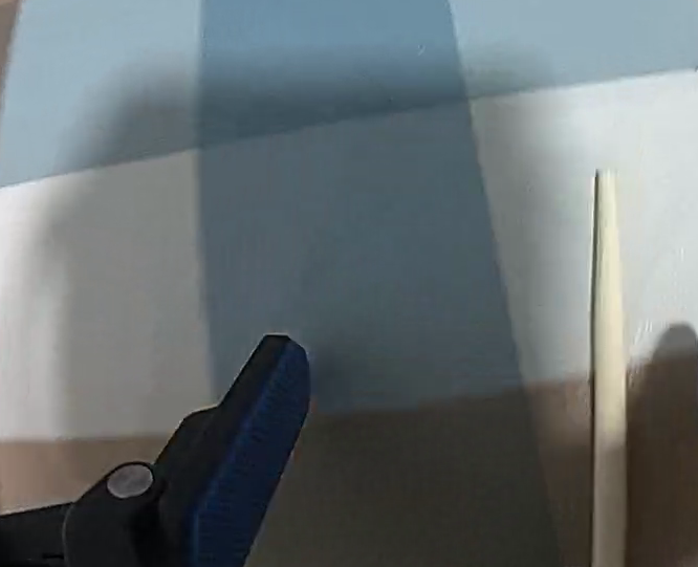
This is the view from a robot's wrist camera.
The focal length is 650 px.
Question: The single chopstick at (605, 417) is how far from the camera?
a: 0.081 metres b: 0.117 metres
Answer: b: 0.117 metres

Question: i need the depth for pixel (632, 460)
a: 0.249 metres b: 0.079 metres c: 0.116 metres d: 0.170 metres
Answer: c: 0.116 metres

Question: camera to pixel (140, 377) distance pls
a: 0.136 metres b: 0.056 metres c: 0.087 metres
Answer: a: 0.136 metres

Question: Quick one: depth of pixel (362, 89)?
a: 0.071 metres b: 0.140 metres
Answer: b: 0.140 metres

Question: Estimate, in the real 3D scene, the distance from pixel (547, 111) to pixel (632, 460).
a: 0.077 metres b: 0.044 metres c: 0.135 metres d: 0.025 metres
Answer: a: 0.077 metres

